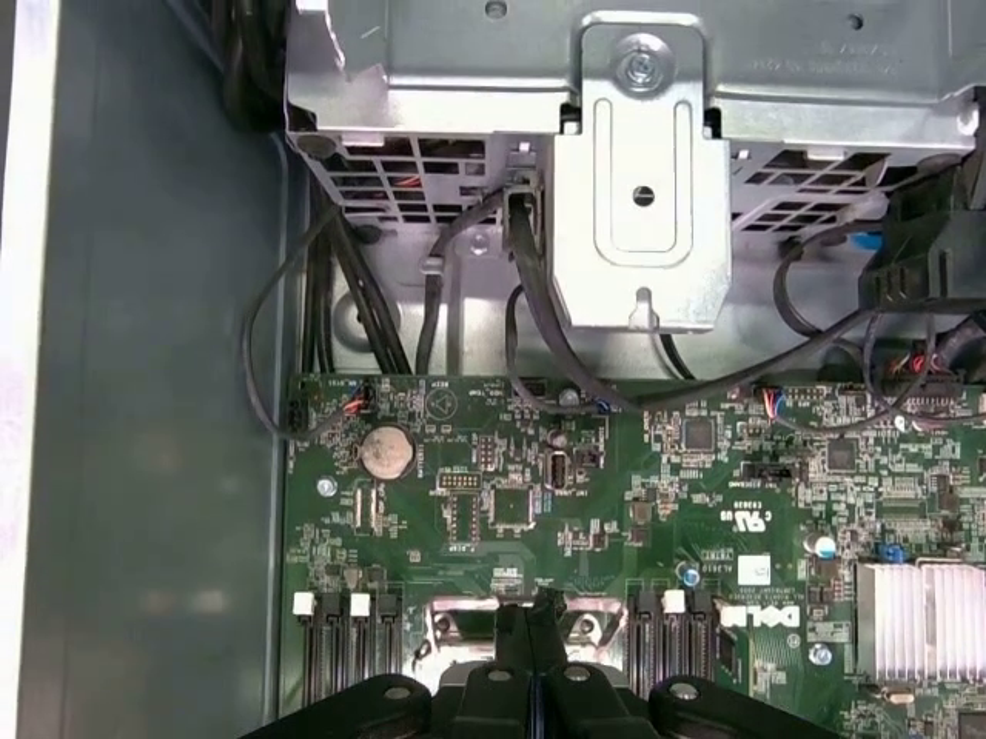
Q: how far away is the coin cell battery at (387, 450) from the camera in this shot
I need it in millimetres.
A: Roughly 235 millimetres from the viewpoint.
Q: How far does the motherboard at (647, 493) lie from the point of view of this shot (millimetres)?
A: It's roughly 243 millimetres from the lens.
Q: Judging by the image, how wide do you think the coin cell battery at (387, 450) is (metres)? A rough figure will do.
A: 0.02 metres, roughly.
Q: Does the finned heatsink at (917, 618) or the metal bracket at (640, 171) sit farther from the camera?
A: The finned heatsink is the more distant one.
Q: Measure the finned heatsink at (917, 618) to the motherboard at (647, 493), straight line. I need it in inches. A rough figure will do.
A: About 4 inches.
